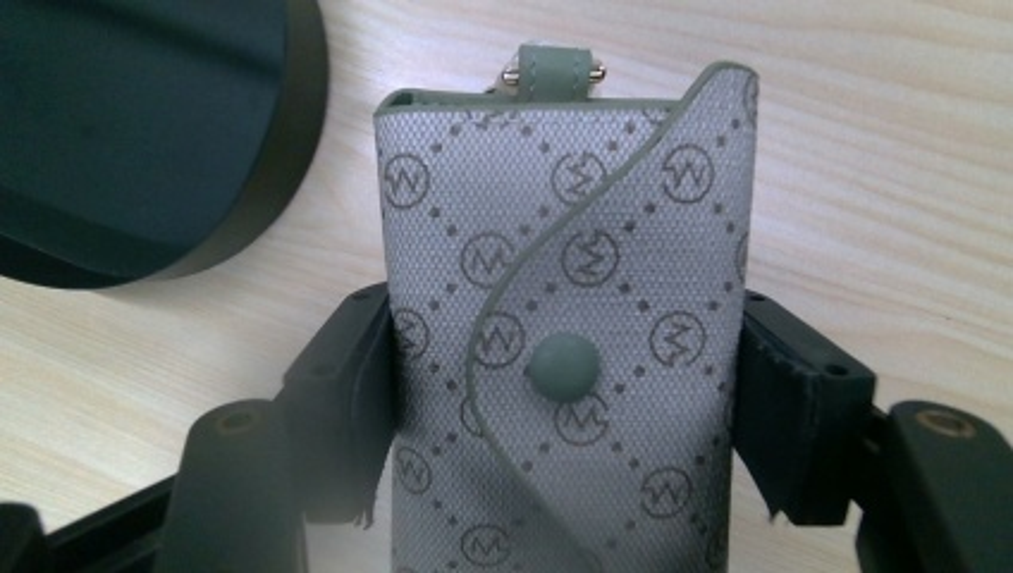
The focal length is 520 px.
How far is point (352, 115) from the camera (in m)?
0.182
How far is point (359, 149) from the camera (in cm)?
18.3
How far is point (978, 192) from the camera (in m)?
0.166
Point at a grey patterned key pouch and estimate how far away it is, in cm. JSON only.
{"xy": [565, 199], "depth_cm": 7.5}
